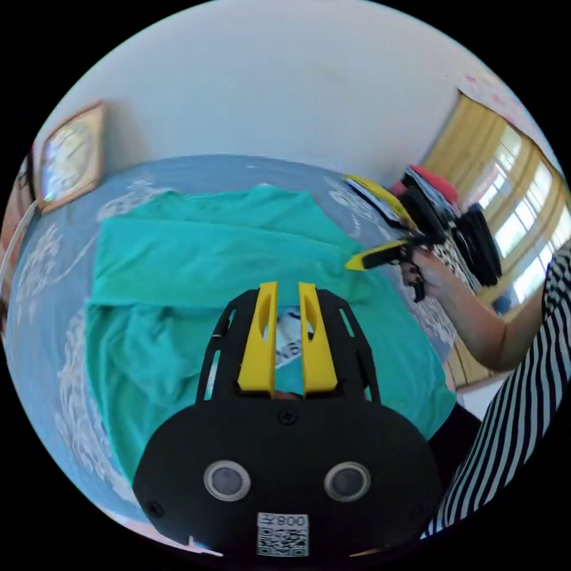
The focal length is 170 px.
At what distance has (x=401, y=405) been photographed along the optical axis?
0.229m

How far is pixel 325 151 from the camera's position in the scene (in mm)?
789

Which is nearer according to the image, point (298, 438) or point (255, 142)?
point (298, 438)

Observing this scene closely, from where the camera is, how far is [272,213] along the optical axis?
0.386 metres

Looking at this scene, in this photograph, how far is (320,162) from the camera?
847mm

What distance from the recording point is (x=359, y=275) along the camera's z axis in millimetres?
351

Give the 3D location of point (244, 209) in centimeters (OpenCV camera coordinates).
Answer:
(-10.6, -19.2, 36.7)

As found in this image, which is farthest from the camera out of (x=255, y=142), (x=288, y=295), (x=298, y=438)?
(x=255, y=142)

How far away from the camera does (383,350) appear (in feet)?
0.927

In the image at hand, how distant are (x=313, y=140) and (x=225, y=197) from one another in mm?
745

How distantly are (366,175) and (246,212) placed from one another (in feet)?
3.909

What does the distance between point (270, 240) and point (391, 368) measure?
1.139ft

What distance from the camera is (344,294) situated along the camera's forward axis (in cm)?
30.7

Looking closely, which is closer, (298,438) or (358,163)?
(298,438)

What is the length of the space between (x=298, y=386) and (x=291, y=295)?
13.7 cm

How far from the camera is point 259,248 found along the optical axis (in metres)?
0.302

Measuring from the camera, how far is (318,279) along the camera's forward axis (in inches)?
11.97

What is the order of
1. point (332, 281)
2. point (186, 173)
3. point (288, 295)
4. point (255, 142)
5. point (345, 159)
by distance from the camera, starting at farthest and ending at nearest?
point (345, 159)
point (255, 142)
point (186, 173)
point (332, 281)
point (288, 295)

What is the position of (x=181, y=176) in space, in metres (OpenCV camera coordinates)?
(-0.333, -0.351, 0.386)

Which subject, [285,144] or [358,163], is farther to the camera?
[358,163]

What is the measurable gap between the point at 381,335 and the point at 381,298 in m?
0.092

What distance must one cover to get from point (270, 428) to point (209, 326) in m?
0.189

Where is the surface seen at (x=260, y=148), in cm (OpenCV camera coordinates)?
(-13.9, -71.0, 66.1)
